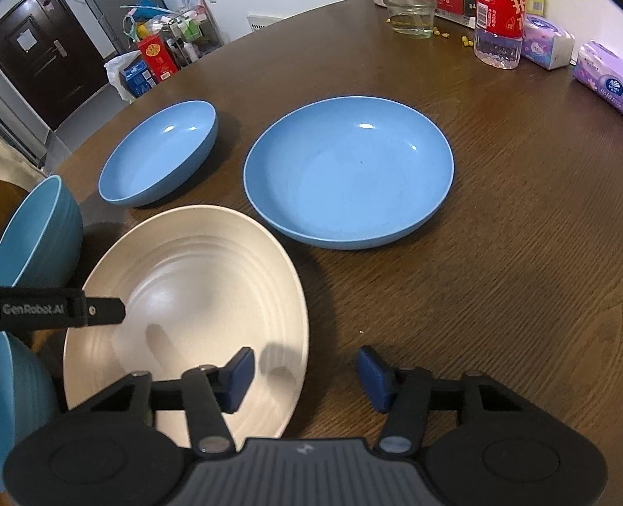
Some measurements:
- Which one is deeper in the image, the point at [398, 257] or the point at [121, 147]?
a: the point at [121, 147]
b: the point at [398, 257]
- a
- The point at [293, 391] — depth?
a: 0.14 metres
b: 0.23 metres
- a
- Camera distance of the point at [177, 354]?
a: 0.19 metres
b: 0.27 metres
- a
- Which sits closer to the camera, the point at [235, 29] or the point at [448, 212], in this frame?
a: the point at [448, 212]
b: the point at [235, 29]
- a
